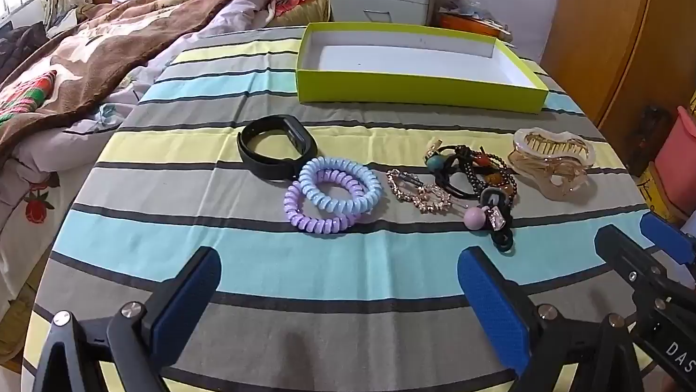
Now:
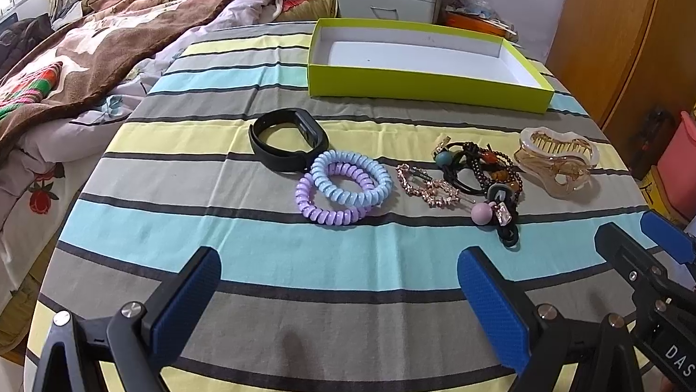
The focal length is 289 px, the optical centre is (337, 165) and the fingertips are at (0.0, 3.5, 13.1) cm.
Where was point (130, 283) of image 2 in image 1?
[122, 293]
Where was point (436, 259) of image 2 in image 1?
[428, 266]
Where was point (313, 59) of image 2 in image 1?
[302, 64]
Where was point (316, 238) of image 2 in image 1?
[305, 247]
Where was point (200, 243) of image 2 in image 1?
[193, 249]
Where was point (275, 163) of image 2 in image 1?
[263, 171]
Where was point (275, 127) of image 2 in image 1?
[264, 134]
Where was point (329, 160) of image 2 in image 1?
[317, 167]
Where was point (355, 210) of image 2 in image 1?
[344, 218]
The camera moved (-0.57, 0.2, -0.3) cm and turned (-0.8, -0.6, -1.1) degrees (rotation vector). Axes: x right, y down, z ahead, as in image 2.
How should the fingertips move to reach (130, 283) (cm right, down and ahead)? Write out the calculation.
In image 1: (122, 293)
Lens distortion: too large to triangulate
Depth ≈ 14.0 cm
Right of the camera ≈ -13.4 cm
Down from the camera ≈ 7.6 cm
Offset = (right, down, depth) - fingertips = (-13.4, 7.6, 14.0) - (0.0, 3.5, 13.1) = (-13.4, 4.1, 0.9) cm
Between the fingers? no
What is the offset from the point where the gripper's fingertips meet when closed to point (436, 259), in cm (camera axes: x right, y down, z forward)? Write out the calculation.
In image 1: (428, 266)
Lens distortion: small
With the camera's turn undone = (428, 266) rotated by (0.8, 0.6, 1.1) degrees = (429, 264)
Disparity in x = 429 - 436 = -7 px, too small to triangulate
Depth ≈ 16.2 cm
Right of the camera ≈ 6.1 cm
Down from the camera ≈ 5.7 cm
Offset = (right, down, depth) - fingertips = (6.1, 5.7, 16.2) - (0.0, 3.5, 13.1) = (6.1, 2.2, 3.1) cm
Between the fingers? no
